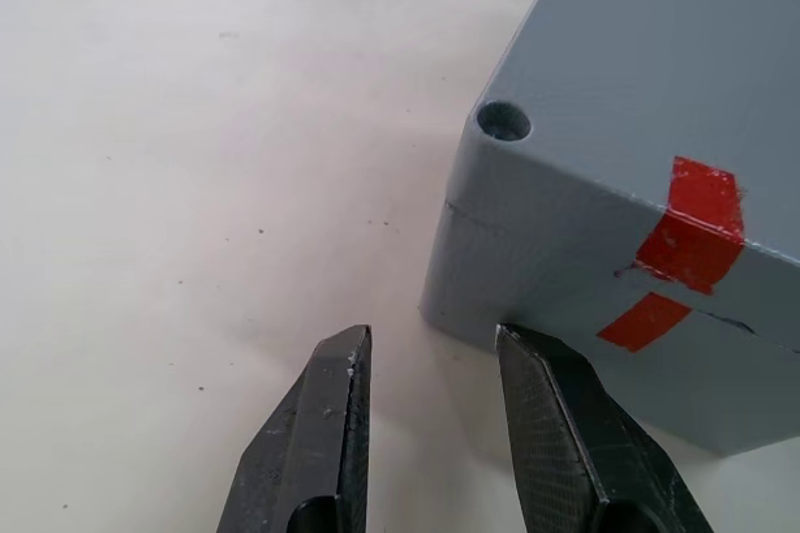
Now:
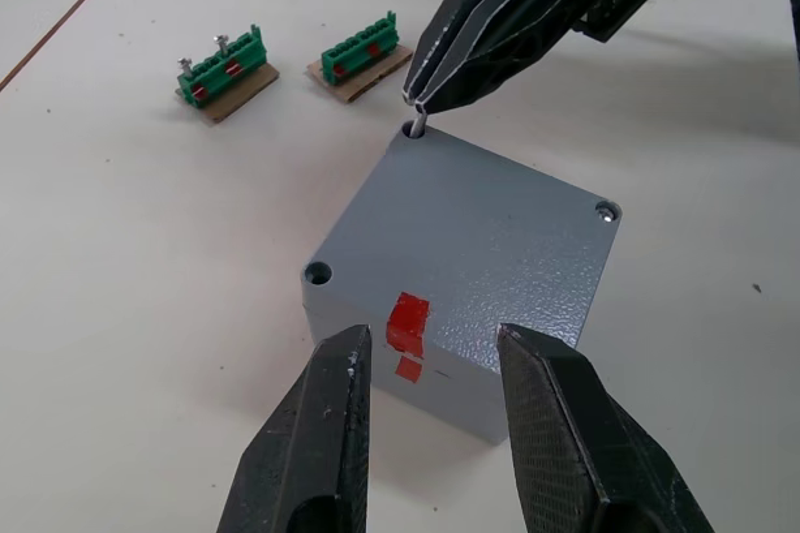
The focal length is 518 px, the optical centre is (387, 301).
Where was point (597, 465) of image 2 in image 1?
on the gripper
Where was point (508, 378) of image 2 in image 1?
on the gripper
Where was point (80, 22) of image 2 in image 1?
out of view
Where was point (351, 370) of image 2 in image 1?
on the gripper
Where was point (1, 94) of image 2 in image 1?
out of view
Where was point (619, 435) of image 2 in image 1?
on the gripper
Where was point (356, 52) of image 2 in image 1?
out of view
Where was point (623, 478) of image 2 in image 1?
on the gripper
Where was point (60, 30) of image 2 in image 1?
out of view
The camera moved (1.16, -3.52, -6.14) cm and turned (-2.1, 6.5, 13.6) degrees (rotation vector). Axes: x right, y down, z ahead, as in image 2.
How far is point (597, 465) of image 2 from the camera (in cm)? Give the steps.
In image 1: it moves with the camera, so can't triangulate
Depth by eye ≈ 6.1 cm
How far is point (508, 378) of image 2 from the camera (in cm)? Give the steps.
In image 1: it moves with the camera, so can't triangulate
Depth by eye ≈ 9.5 cm
